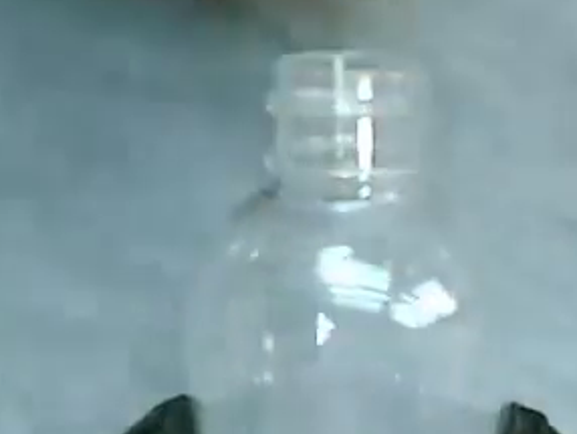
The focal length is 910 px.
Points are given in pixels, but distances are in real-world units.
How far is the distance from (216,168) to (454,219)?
0.05 m

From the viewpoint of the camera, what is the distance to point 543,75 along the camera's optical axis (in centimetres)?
20.0

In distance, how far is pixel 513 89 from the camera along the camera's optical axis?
20.0 centimetres

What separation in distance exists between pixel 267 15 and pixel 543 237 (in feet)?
0.26

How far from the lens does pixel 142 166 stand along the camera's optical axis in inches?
8.11

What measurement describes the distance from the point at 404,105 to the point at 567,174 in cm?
4.0

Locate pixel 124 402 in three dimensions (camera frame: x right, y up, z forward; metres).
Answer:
(-0.037, -0.042, 0.207)

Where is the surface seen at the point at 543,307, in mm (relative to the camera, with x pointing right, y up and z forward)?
(58, -21, 201)

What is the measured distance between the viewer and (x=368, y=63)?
201 millimetres

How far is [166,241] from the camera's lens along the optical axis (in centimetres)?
20.6

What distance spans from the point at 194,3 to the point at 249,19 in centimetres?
1.2

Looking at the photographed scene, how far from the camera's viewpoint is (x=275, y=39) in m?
0.20

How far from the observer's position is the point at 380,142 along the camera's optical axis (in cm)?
19.4

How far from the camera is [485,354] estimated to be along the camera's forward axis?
0.20m
